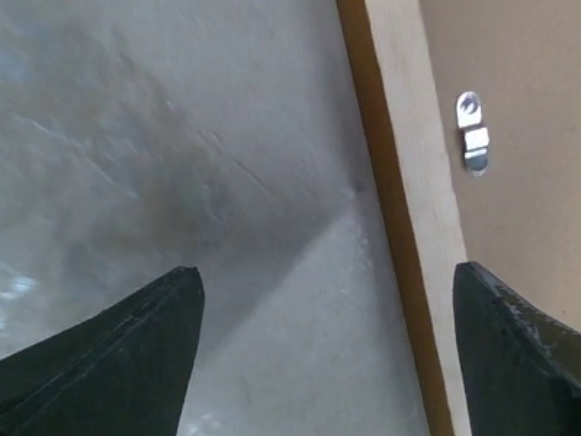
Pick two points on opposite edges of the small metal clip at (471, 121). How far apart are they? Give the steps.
True span ≈ 2.5 cm
Opposite edges: (467, 92), (480, 175)
Span in the image = √((480 - 467)² + (175 - 92)²) = 84 px
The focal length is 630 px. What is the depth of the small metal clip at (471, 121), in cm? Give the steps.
Depth = focal length · true span / span in the image = 630 · 2.5 / 84 = 18.8 cm
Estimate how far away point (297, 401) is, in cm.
18.6
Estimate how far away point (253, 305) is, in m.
0.176
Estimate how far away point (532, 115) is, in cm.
19.2
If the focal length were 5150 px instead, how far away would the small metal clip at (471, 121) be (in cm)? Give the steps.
Depth = focal length · true span / span in the image = 5150 · 2.5 / 84 = 153.3 cm
